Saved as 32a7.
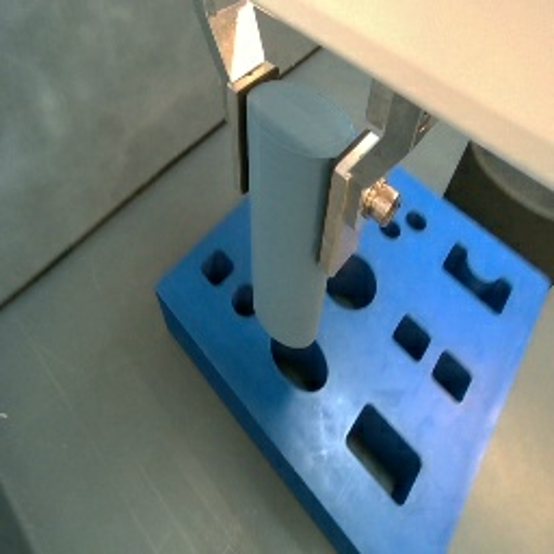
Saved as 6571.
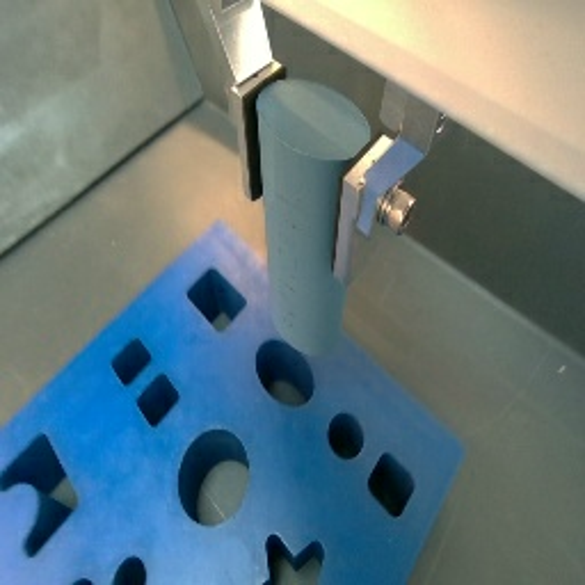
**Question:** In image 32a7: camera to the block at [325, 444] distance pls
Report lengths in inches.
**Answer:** 8.5 inches

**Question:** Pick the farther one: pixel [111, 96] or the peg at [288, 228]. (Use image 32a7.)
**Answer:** Pixel [111, 96]

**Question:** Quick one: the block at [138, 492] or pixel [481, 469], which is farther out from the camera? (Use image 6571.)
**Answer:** Pixel [481, 469]

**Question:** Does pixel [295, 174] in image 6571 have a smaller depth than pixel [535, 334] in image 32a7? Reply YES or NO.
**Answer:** YES

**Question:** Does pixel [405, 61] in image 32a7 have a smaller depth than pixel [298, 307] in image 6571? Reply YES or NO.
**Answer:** YES

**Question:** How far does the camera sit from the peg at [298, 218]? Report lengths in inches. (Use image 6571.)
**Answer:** 5.2 inches

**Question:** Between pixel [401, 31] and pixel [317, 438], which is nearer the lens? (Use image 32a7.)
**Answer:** Pixel [401, 31]

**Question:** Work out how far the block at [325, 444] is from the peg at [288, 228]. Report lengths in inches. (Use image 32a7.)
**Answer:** 5.0 inches

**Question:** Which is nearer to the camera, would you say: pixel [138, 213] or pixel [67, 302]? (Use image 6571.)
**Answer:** Pixel [67, 302]

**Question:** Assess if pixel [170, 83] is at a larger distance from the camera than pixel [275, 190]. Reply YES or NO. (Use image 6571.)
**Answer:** YES

